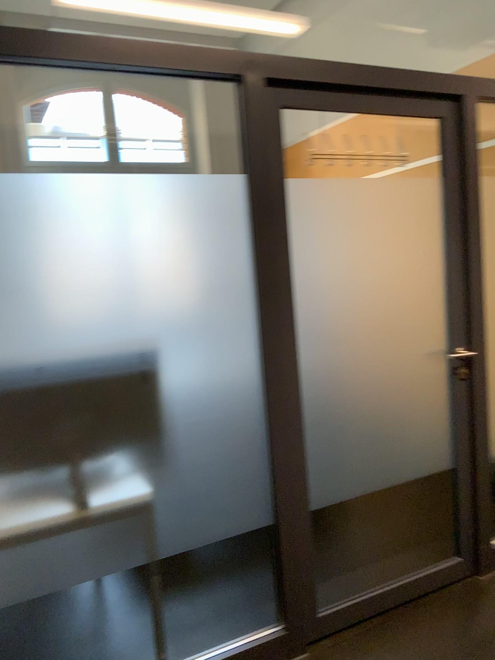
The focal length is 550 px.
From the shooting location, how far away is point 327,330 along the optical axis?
2.06 metres

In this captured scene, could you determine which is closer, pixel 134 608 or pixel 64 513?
pixel 64 513

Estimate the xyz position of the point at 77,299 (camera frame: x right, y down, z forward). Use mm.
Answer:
(-508, -86, 1630)

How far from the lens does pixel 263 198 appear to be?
6.05ft

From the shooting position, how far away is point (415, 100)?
6.99 ft

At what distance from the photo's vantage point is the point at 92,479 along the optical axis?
5.51 ft

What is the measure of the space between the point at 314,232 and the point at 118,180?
0.73 metres

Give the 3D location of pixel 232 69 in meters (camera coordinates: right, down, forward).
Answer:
(-0.05, -0.83, 1.77)

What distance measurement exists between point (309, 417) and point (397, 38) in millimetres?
3200

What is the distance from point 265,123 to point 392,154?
8.10ft

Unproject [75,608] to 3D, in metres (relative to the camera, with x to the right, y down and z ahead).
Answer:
(-0.75, 1.20, 2.36)

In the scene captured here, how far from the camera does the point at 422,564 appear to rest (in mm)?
2492

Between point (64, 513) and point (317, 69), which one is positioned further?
point (317, 69)

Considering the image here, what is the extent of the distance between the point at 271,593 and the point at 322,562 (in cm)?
34

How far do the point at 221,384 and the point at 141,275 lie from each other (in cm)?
45

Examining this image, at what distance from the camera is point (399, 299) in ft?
7.25

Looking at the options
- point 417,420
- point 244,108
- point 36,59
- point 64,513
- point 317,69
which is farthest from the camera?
point 417,420

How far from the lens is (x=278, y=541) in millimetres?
2070

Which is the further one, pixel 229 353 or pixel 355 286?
pixel 355 286

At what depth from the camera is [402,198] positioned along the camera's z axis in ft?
7.08

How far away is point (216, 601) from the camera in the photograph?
7.74 ft

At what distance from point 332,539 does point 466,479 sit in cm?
79

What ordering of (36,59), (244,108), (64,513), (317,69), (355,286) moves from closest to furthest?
1. (36,59)
2. (64,513)
3. (244,108)
4. (317,69)
5. (355,286)
